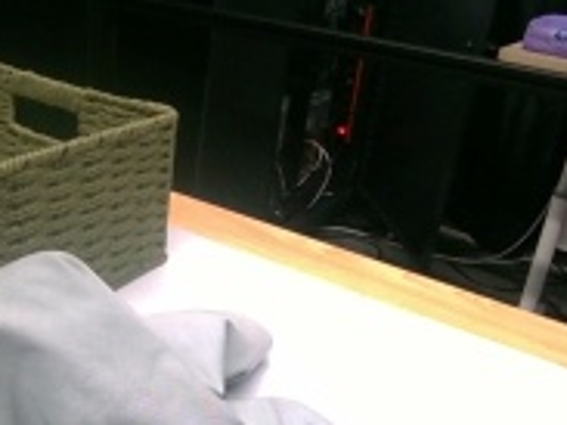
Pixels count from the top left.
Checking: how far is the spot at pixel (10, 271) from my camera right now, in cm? 25.7 centimetres, roughly.
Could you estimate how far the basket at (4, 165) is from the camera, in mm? Its depth is about 354 millimetres.
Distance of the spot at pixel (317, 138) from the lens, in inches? 85.3 inches or so.
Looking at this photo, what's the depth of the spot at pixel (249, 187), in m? I'd say 1.759 metres.
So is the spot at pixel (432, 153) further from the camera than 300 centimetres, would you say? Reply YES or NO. NO
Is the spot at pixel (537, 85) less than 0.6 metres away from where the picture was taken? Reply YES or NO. NO
